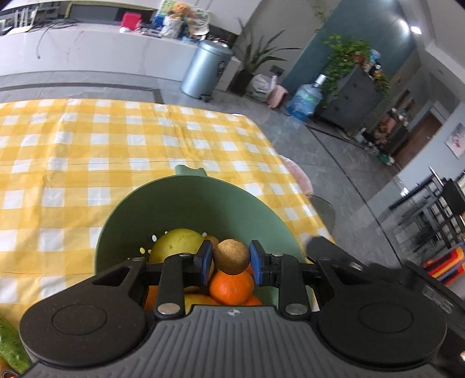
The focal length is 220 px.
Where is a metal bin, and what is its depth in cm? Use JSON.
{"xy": [205, 68], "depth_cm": 123.4}
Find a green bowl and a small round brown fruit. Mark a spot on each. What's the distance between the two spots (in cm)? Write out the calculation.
Green bowl: pixel (186, 203), depth ≈ 21.7 cm
Small round brown fruit: pixel (231, 256), depth ≈ 13.0 cm
Gap in the image plane ≈ 5.5 cm
Depth gap = 21.7 - 13.0 = 8.7 cm
Straight-line distance = √(gap in the image plane² + depth gap²) = √(5.5² + 8.7²) = 10.3 cm
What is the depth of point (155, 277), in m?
0.089
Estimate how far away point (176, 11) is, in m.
1.101
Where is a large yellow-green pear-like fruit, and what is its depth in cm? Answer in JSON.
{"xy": [177, 242], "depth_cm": 17.9}
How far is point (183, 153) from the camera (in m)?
0.346
